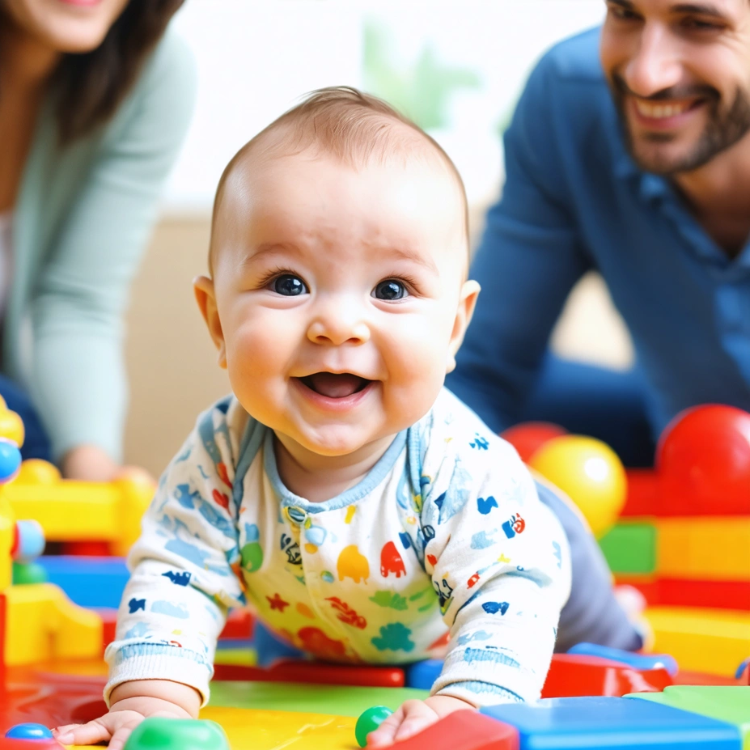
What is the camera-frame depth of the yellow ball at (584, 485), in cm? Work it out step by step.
Opposite edges: (546, 441), (618, 518)
Real size parallel to the image plane ≈ 6.3 cm
Size in pixels = √((618 - 546)² + (518 - 441)²) = 105 px
Focal length ≈ 2040 px
Distance = focal length · real size / size in pixels = 2040 · 6.3 / 105 = 122.4 cm
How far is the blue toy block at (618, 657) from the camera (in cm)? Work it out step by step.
Opposite edges: (572, 646), (678, 667)
Real size parallel to the image plane ≈ 5.2 cm
Size in pixels = √((678 - 572)² + (667 - 646)²) = 108 px
Distance = focal length · real size / size in pixels = 2040 · 5.2 / 108 = 98.2 cm
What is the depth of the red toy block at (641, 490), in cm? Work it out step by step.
Opposite edges: (639, 468), (639, 517)
Real size parallel to the image plane ≈ 3.0 cm
Size in pixels = 517 - 468 = 49 px
Distance = focal length · real size / size in pixels = 2040 · 3.0 / 49 = 124.9 cm
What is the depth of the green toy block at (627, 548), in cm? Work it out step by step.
Opposite edges: (598, 541), (656, 541)
Real size parallel to the image plane ≈ 3.6 cm
Size in pixels = 656 - 598 = 58 px
Distance = focal length · real size / size in pixels = 2040 · 3.6 / 58 = 126.6 cm
